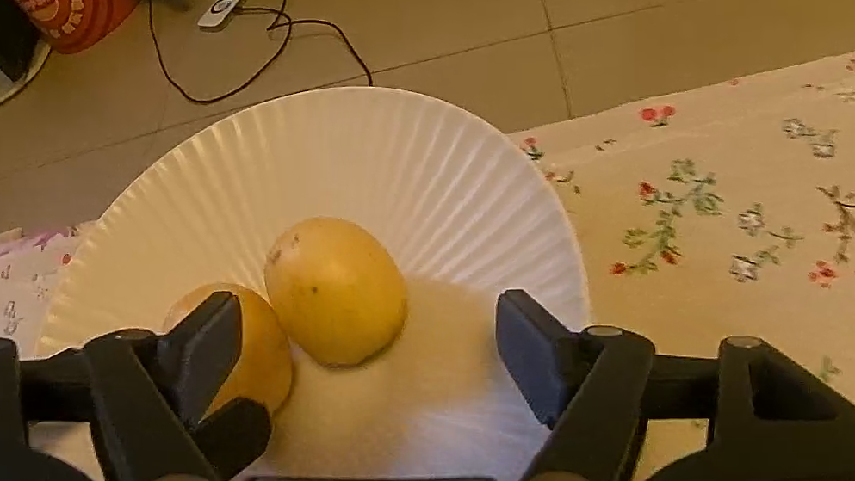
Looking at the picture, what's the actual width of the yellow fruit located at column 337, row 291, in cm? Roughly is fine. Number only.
4
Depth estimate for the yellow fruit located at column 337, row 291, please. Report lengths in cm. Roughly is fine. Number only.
20
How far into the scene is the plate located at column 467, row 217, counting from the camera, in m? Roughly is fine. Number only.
0.22
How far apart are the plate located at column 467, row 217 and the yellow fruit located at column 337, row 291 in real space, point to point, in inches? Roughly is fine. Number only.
2
